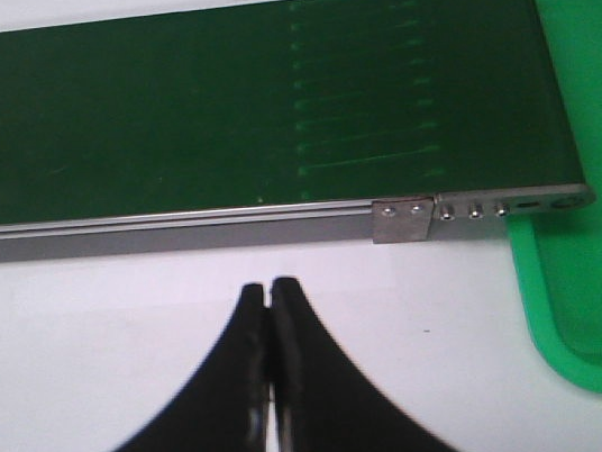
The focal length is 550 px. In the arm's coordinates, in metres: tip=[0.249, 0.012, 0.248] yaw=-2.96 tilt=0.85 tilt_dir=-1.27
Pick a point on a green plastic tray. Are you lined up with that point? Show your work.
Green plastic tray: pixel (569, 255)
Where the gripper would land if it went straight down: (333, 413)
Offset right in the image: about 0.149 m
Offset up in the image: about 0.085 m
Image right, in the arm's axes = (cos(yaw), sin(yaw)) = (cos(-2.96), sin(-2.96)) = (-0.984, -0.181)
Image up, in the arm's axes = (-sin(yaw), cos(yaw)) = (0.181, -0.984)
Move = offset right * image right + offset up * image up = 0.149 * (-0.984, -0.181) + 0.085 * (0.181, -0.984) = (-0.131, -0.111) m
Target = tip + move = (0.249, 0.012) + (-0.131, -0.111) = (0.118, -0.099) m
Length of the move = sqrt((-0.131)^2 + (-0.111)^2) = 0.172 m
Lined up (within 0.02 m)? 0.172 >= 0.02, so no
